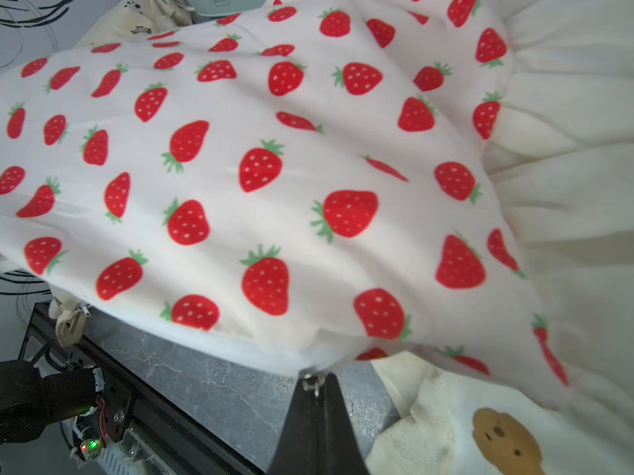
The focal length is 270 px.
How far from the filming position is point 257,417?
30.6 centimetres

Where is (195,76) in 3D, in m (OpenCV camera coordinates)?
(-0.066, -0.082, 0.145)

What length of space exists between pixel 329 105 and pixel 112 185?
11.2cm

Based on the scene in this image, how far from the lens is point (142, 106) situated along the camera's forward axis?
0.145m

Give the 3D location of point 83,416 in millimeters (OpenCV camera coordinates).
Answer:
(-372, 266, 423)

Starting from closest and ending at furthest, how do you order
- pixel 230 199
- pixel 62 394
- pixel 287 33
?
1. pixel 230 199
2. pixel 287 33
3. pixel 62 394

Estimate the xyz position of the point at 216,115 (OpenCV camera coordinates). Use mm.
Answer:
(-48, -54, 126)

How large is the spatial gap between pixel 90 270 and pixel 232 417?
0.937 feet

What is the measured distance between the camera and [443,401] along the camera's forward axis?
187 mm

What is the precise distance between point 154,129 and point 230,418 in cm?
31.8

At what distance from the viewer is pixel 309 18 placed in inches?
6.73

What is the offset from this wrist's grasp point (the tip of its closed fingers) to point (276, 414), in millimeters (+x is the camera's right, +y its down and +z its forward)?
(-45, 132, 200)

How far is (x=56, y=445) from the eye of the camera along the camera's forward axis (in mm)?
465

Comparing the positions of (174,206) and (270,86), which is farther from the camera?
(270,86)

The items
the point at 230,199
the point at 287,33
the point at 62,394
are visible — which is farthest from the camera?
the point at 62,394

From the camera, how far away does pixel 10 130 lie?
0.177 metres

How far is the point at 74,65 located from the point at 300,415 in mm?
257

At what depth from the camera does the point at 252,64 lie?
0.480 ft

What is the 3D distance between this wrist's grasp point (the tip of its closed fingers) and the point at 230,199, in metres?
0.074

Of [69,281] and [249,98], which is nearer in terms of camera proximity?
[69,281]

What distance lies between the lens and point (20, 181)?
6.03 inches

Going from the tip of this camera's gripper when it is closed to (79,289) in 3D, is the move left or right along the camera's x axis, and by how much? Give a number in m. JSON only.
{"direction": "left", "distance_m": 0.094}

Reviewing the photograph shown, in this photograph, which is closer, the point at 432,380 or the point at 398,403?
the point at 432,380

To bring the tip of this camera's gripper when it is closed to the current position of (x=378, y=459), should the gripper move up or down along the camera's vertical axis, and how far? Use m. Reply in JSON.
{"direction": "down", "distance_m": 0.127}

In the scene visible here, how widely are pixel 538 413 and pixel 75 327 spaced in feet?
2.053

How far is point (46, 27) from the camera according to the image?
0.536 metres

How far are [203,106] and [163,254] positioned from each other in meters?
0.071
